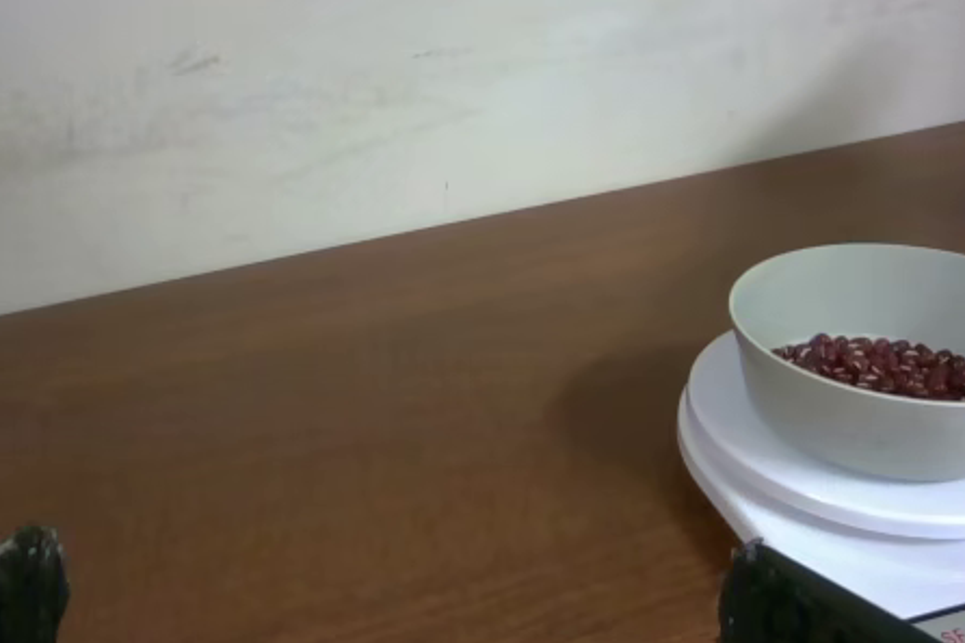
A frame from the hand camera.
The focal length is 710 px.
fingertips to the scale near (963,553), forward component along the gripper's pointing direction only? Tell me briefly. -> Roughly 11.7 cm.
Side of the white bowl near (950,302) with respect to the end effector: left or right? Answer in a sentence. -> It's right for the white bowl near (950,302).
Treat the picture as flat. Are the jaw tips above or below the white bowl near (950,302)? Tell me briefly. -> The jaw tips appear below the white bowl near (950,302) in the picture.
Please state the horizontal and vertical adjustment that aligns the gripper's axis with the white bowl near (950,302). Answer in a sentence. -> Shift 23.8 cm to the right and 5.0 cm down.
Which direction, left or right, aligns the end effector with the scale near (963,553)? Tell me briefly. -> Should be right.
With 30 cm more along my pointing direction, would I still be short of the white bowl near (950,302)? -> No.
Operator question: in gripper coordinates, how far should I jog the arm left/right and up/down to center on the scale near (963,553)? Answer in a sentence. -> Aligning the claw with the scale near (963,553) in the gripper's own frame takes 20.0 cm to the right and 10.9 cm down.
